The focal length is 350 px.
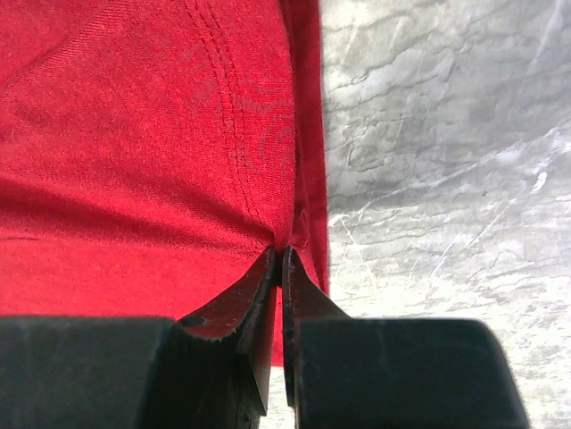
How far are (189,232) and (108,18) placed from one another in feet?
0.313

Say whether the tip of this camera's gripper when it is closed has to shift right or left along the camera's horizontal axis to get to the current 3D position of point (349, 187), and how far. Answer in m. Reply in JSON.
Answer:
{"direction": "right", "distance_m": 0.030}

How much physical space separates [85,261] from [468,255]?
0.210 metres

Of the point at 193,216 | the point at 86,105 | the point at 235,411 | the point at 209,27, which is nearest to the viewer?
the point at 235,411

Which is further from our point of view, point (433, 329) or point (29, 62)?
point (29, 62)

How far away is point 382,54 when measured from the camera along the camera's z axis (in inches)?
4.75

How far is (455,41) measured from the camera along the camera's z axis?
115mm

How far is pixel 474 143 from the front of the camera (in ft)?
0.448

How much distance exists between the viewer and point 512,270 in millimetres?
175

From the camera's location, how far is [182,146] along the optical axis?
14.8 cm

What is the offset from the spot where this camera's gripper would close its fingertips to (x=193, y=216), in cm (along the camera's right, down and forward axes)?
(-4.2, -1.7, 1.9)

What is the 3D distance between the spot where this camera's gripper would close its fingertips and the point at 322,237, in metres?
0.032

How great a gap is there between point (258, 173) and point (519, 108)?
4.06 inches

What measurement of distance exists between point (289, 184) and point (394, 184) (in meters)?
0.046

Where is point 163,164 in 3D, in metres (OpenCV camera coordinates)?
(-0.057, -0.021, 0.154)

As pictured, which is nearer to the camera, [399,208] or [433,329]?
[433,329]

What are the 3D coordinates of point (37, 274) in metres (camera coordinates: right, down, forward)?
(-0.159, 0.039, 0.215)

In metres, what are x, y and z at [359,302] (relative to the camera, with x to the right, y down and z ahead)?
(0.039, 0.052, 0.203)

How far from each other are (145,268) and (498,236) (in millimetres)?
186

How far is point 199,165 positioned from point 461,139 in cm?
10.9

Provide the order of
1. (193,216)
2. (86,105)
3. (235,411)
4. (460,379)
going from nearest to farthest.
1. (460,379)
2. (235,411)
3. (86,105)
4. (193,216)

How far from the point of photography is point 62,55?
0.128 m

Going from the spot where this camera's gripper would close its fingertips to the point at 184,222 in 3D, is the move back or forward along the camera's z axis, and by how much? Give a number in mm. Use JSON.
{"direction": "forward", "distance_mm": 21}

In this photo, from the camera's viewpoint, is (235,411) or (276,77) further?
(276,77)

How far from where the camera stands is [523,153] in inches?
5.39

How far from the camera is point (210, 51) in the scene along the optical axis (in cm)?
12.4

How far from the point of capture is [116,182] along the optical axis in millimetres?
161
